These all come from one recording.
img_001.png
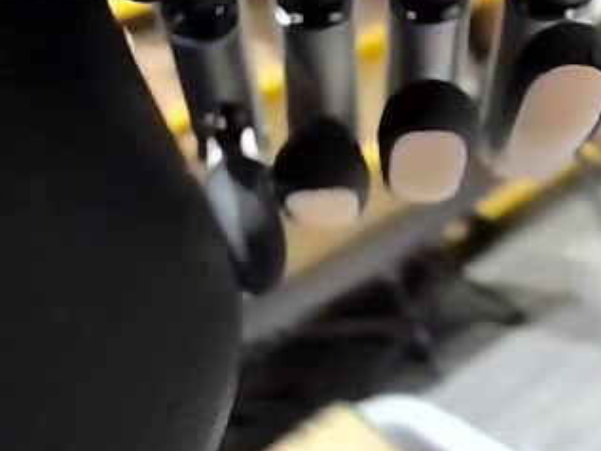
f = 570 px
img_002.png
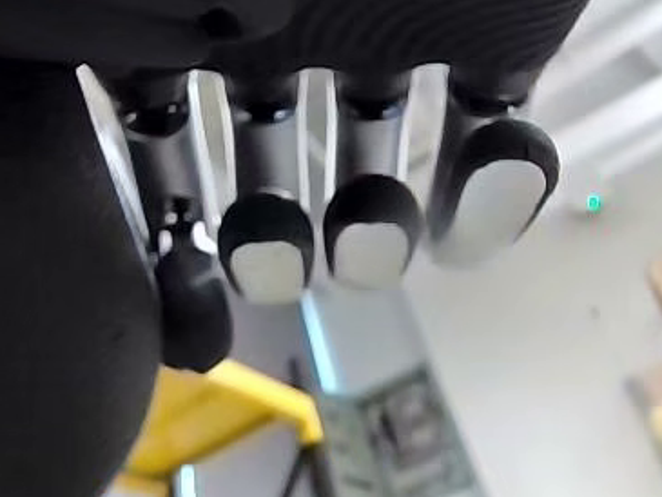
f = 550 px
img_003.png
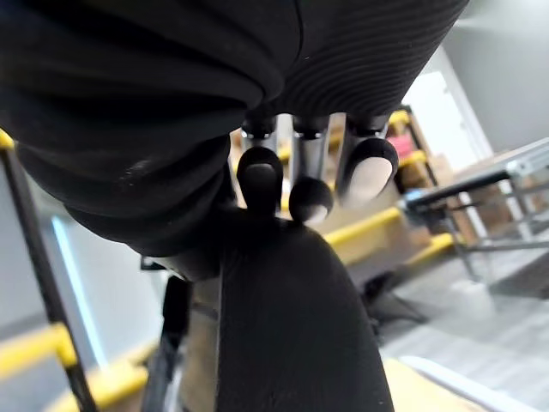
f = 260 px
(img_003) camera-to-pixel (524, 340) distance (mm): 1019
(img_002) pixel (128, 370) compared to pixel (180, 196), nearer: pixel (128, 370)
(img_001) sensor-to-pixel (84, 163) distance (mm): 75
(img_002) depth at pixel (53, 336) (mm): 65
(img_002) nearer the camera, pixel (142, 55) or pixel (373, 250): pixel (142, 55)
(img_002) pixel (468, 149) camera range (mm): 104
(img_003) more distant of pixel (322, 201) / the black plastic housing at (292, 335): pixel (322, 201)
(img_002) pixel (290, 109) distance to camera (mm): 108
